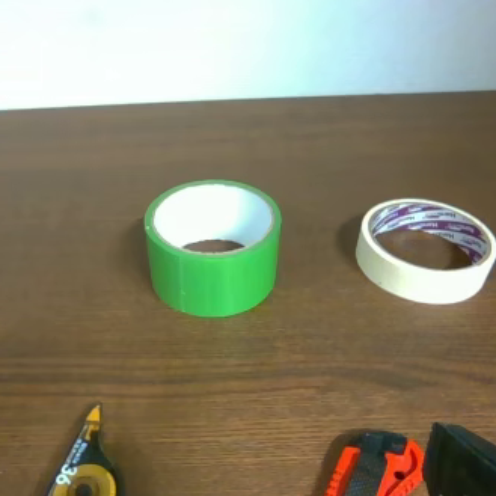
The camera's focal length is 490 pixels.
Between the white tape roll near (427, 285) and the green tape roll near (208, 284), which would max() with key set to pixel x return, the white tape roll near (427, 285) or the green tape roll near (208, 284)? The white tape roll.
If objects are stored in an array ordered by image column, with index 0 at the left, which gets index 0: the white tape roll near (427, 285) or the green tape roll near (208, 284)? The green tape roll.
